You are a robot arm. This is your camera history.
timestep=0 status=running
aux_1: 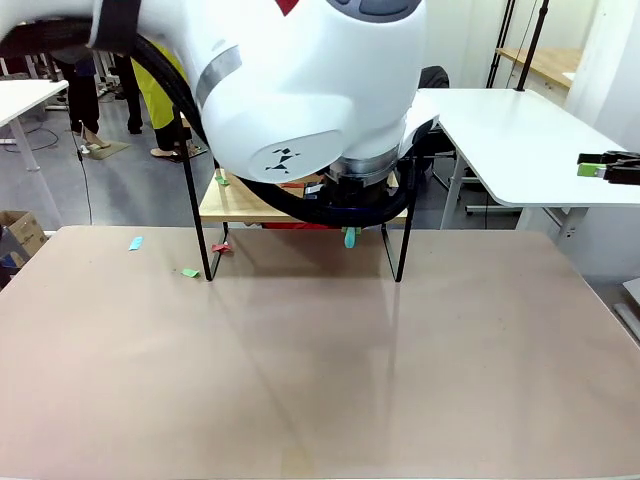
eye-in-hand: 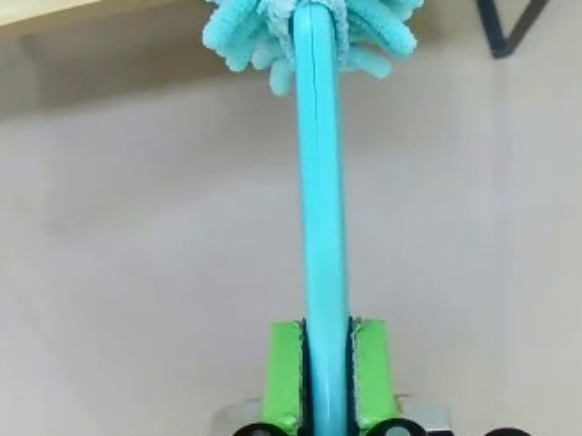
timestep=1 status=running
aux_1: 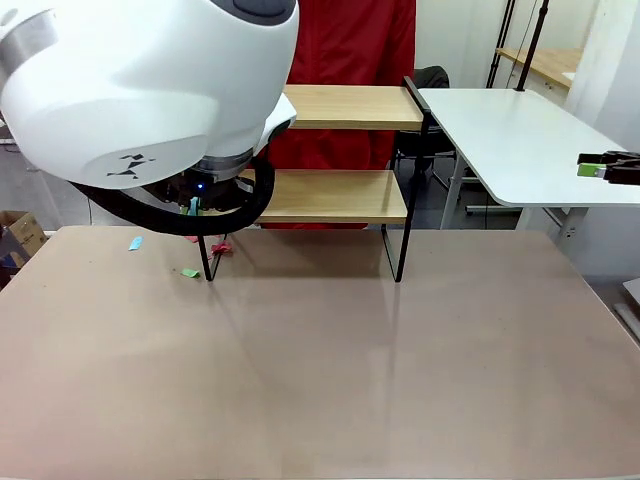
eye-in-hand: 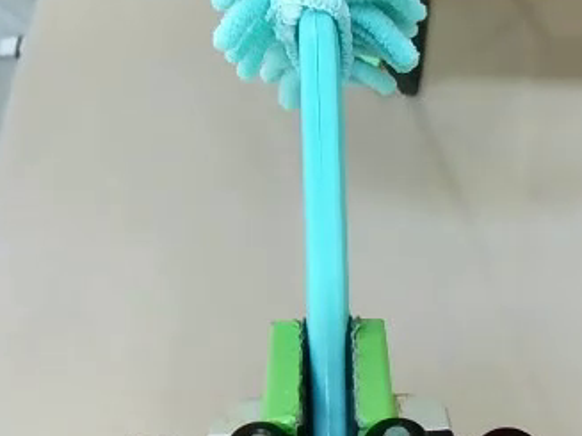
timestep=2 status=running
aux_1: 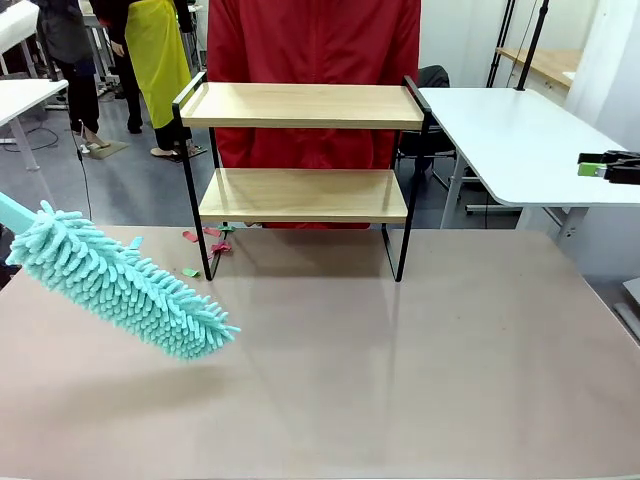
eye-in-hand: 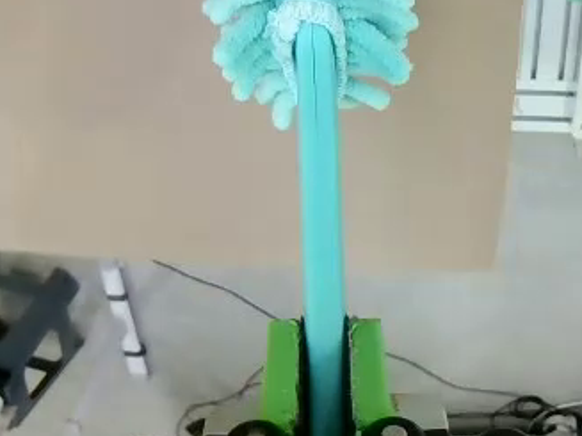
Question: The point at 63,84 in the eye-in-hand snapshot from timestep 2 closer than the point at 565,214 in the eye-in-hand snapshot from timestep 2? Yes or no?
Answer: yes

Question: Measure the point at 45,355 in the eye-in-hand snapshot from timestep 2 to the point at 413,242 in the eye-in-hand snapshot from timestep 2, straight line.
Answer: Looks like 1694 mm.

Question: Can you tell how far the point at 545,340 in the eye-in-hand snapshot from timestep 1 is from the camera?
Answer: Roughly 389 mm from the viewpoint.

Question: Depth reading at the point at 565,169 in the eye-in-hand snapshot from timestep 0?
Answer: It's 387 mm away.

